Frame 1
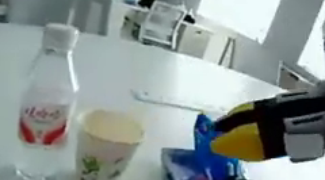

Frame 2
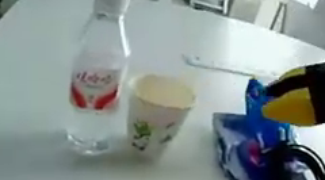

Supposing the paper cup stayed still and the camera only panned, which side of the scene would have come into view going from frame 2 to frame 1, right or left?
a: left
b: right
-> b
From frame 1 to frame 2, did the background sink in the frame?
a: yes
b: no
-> b
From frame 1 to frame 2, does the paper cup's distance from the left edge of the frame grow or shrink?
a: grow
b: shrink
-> a
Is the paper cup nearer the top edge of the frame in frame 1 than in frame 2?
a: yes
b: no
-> b
